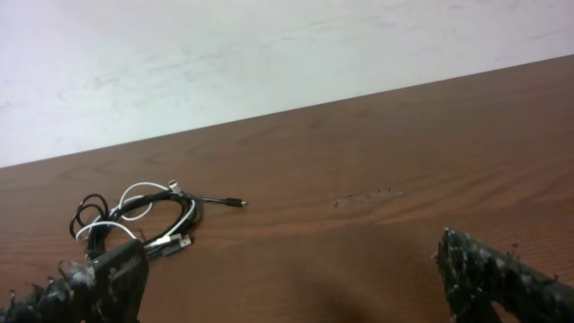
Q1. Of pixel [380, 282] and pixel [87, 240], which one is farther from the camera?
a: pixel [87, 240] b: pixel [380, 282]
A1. a: pixel [87, 240]

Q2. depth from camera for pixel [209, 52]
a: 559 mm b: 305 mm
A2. a: 559 mm

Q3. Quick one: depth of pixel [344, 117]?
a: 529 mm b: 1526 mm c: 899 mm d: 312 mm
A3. a: 529 mm

